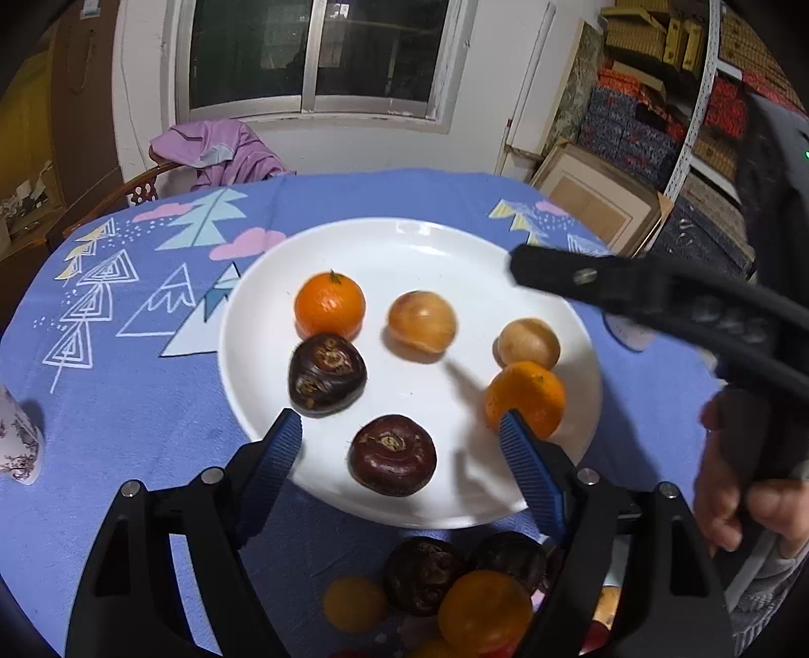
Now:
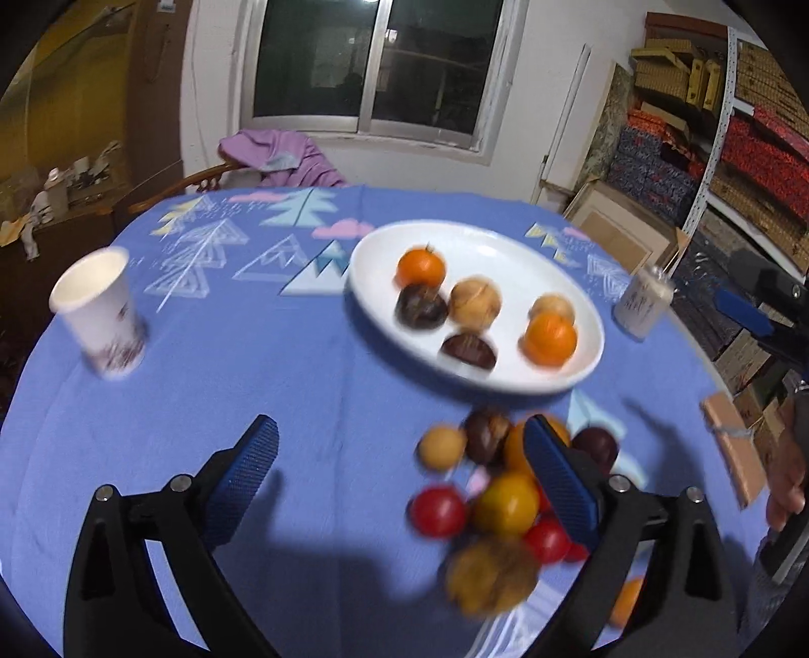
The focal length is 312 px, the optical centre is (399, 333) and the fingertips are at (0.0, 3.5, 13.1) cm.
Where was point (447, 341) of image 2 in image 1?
[361, 434]
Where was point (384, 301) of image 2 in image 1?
[278, 363]
